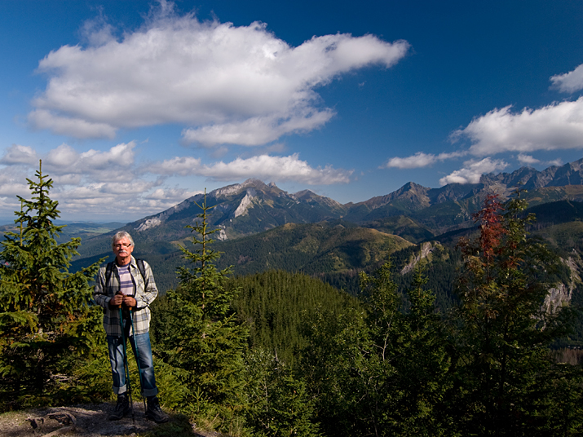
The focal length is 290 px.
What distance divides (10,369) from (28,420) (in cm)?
354

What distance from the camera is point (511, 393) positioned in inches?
472

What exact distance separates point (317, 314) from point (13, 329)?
1718cm

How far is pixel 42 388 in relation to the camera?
956cm

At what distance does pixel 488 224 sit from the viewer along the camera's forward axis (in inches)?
476

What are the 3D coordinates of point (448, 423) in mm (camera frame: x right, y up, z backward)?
(7643, -9978, -14289)

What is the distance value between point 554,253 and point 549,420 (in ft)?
21.4

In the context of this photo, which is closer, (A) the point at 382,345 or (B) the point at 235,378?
(B) the point at 235,378

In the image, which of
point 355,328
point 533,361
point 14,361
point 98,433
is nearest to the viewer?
point 98,433

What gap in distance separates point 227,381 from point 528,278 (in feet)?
43.7

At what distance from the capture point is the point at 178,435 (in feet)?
22.0

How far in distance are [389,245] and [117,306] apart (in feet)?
61.7

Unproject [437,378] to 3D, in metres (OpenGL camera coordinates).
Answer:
(7.06, -7.77, -14.23)

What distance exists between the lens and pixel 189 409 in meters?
9.66

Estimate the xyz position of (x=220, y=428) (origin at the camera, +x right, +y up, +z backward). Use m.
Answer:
(-2.15, -6.35, -8.82)

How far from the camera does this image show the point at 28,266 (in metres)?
9.80

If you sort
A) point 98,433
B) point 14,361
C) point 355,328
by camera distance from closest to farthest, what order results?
point 98,433, point 14,361, point 355,328

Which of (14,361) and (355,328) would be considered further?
(355,328)

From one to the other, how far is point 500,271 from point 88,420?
1408cm

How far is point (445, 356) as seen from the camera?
47.7ft

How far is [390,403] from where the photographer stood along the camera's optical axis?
15821 millimetres

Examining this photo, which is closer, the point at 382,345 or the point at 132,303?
the point at 132,303

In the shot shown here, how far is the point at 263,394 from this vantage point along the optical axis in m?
19.3
